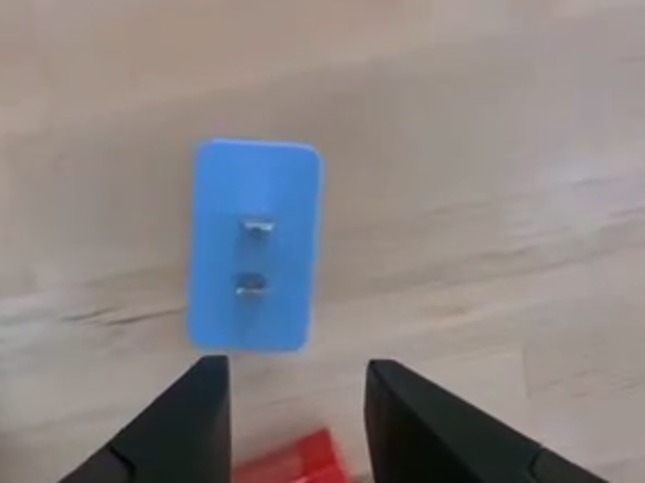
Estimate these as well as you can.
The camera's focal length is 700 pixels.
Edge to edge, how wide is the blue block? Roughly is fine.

approximately 0.03 m

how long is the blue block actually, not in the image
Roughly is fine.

approximately 0.05 m

